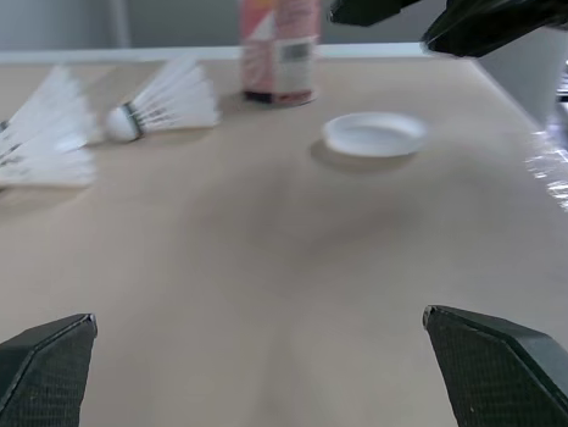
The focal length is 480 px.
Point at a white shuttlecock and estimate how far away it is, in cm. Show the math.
Pixel: (177, 100)
Edge pixels: (122, 105), (212, 89)
Size in the image = √((212 − 122)² + (105 − 89)²) = 91 px
True size ≈ 6.9 cm
Distance from the camera = focal length × true size ÷ size in the image = 480 × 6.9 ÷ 91 = 36.4 cm
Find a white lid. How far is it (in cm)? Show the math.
Pixel: (367, 133)
Edge pixels: (323, 134), (426, 134)
Size in the image = 426 − 323 = 103 px
True size ≈ 7.3 cm
Distance from the camera = focal length × true size ÷ size in the image = 480 × 7.3 ÷ 103 = 34.0 cm
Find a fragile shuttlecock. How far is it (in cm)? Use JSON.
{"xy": [42, 153], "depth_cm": 29.3}
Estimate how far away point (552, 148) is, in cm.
32.6
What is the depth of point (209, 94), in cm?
36.7
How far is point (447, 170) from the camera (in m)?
0.305
